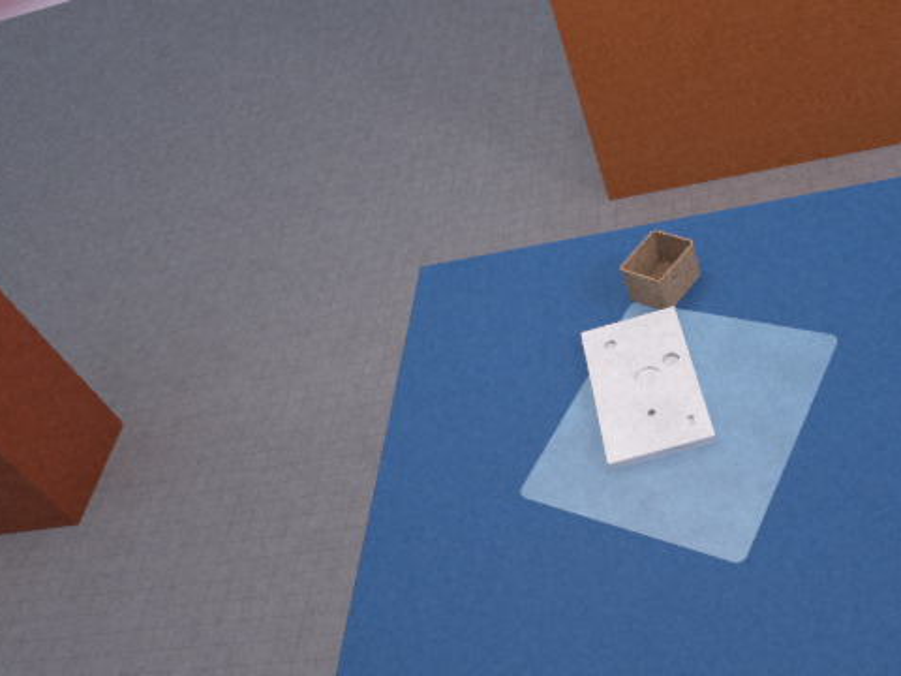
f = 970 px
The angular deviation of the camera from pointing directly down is 49°.
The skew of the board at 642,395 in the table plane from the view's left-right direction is 87°.
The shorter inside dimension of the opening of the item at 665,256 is 5.7 centimeters.
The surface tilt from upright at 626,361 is 90°.
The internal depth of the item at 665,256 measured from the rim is 5.0 centimeters.
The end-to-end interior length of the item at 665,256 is 7.1 centimeters.
